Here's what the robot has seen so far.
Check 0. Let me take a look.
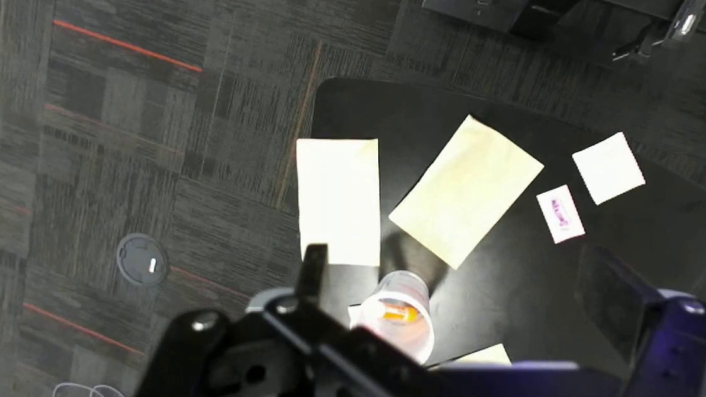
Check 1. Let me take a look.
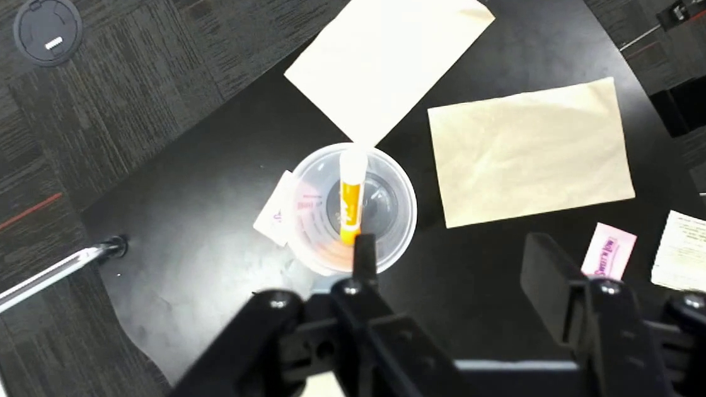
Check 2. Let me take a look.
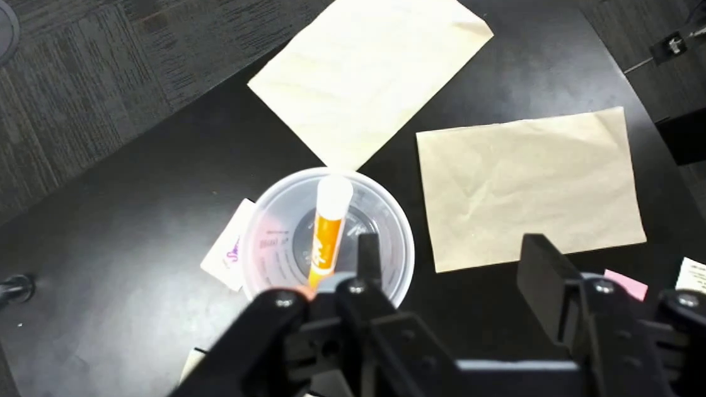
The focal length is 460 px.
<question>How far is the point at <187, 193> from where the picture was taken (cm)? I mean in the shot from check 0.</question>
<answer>169.4</answer>
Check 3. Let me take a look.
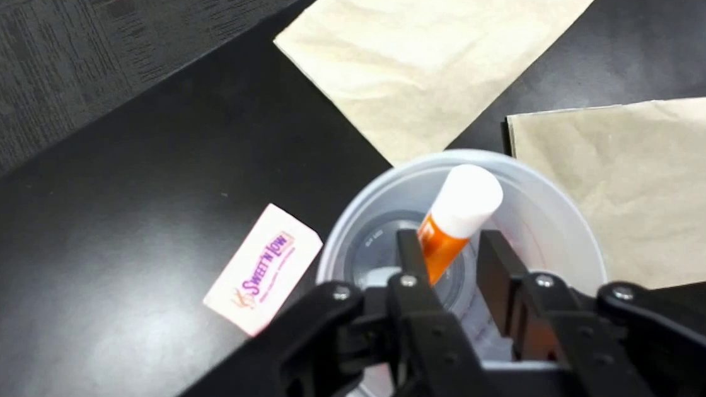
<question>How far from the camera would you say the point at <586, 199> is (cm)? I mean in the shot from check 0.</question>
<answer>53.0</answer>
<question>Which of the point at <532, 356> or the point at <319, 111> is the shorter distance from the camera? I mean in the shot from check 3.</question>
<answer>point at <532, 356></answer>
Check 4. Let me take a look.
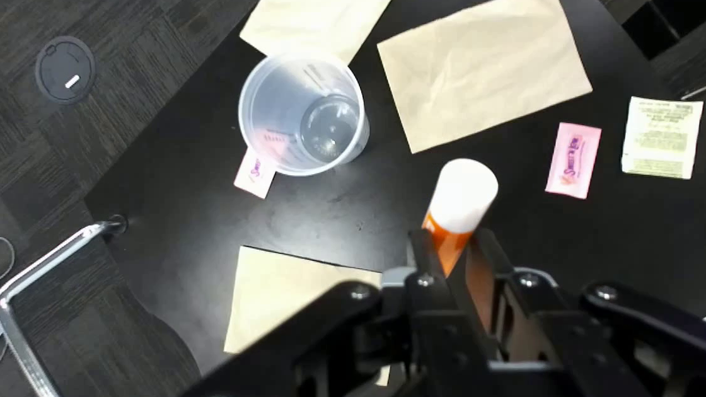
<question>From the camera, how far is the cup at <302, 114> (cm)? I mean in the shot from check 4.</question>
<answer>44.0</answer>
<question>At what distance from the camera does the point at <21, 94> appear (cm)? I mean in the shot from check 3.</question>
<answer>113.7</answer>
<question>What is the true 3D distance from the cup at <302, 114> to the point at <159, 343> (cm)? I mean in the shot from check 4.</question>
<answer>137.2</answer>
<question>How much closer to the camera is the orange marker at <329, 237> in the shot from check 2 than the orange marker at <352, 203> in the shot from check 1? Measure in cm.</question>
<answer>7.7</answer>
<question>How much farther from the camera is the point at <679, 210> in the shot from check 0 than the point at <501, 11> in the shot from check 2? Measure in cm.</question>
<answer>14.9</answer>
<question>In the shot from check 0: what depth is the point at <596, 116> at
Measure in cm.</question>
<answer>132.0</answer>
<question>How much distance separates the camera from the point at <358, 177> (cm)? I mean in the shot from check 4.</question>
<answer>43.7</answer>
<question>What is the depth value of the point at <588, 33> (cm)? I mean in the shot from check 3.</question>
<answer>26.6</answer>
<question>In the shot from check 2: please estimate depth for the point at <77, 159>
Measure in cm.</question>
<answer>128.4</answer>
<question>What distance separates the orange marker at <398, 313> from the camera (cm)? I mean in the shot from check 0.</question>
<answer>53.1</answer>
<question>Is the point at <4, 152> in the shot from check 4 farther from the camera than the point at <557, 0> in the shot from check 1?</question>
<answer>yes</answer>
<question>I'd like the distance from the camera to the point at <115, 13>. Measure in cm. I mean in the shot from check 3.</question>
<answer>117.4</answer>
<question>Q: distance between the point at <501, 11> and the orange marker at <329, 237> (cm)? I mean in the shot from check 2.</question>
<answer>23.1</answer>
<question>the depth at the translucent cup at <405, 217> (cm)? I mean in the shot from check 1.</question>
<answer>32.5</answer>
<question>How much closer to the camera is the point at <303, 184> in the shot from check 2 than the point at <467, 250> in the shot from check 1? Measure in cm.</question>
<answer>14.6</answer>
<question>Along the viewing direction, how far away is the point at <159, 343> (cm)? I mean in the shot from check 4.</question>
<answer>154.1</answer>
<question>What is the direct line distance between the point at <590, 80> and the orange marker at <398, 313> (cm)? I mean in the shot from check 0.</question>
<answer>109.7</answer>
